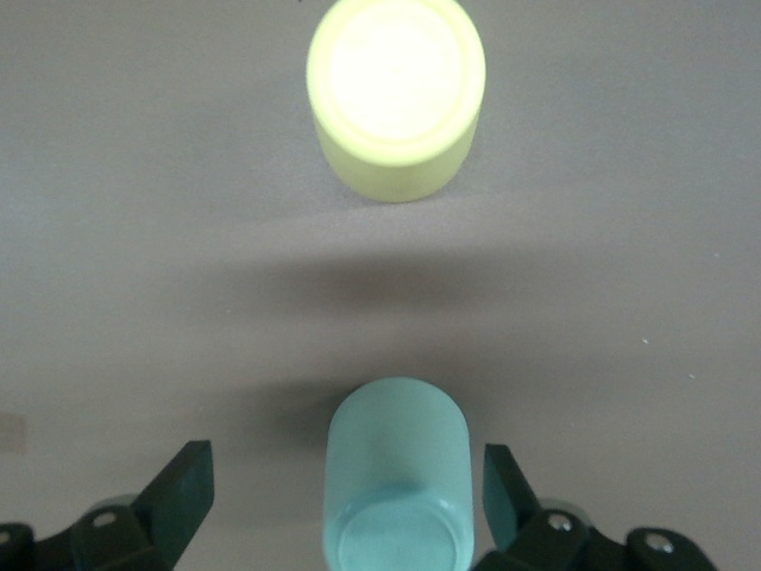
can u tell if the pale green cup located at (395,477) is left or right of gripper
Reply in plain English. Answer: With respect to the fingers, the pale green cup located at (395,477) is located on the right.
